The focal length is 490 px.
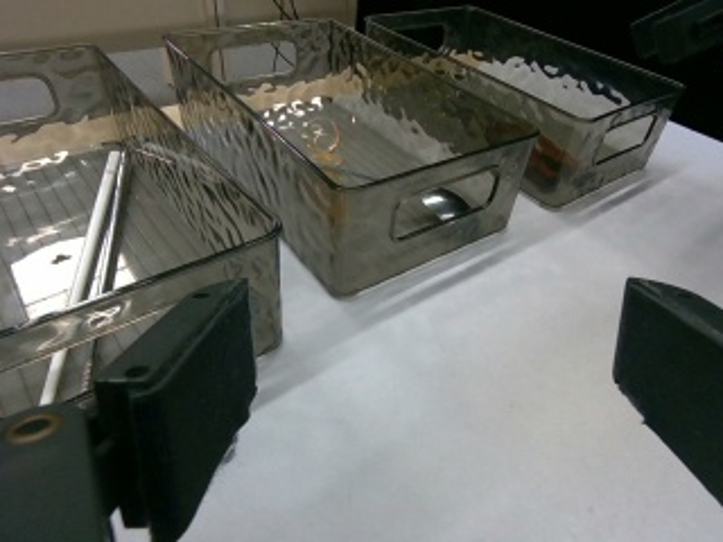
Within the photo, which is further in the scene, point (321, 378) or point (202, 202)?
point (202, 202)

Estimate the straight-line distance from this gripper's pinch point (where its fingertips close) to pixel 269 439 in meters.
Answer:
0.141

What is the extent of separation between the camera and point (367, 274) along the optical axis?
0.943 ft

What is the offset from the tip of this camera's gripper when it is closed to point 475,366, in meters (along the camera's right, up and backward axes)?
(0.043, -0.044, -0.145)

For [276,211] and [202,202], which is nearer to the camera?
[202,202]

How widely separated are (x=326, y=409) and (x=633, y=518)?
14.3cm

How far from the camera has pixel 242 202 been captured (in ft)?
0.776

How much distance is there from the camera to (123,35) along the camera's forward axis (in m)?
1.126

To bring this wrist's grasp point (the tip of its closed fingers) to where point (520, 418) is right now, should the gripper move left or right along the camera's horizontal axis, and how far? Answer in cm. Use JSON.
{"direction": "right", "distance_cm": 6.0}

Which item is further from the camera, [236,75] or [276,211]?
[236,75]

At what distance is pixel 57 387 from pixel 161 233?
12.1cm

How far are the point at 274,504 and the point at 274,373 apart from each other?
65 mm

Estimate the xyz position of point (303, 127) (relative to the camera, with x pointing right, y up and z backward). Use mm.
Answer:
(-52, 131, -451)

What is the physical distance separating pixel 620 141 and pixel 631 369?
347mm

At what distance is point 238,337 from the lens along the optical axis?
88 mm

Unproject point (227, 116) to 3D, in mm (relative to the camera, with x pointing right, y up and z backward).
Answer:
(-89, 103, -333)

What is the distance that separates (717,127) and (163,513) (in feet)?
2.748

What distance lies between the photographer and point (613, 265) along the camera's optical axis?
1.080 ft

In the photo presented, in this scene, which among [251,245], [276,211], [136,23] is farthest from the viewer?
[136,23]

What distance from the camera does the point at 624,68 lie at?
432 millimetres

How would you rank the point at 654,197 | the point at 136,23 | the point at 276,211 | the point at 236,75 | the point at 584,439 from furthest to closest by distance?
the point at 136,23 > the point at 236,75 > the point at 654,197 > the point at 276,211 > the point at 584,439

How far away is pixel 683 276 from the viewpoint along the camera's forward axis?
1.067 feet

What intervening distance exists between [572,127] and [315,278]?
0.676 feet

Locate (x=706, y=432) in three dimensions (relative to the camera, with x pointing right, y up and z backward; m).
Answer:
(0.054, -0.025, -0.073)

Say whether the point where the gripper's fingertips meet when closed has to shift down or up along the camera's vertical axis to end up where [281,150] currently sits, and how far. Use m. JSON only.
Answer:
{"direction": "up", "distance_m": 0.075}

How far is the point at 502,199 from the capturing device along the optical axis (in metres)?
0.325

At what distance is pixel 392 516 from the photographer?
0.198m
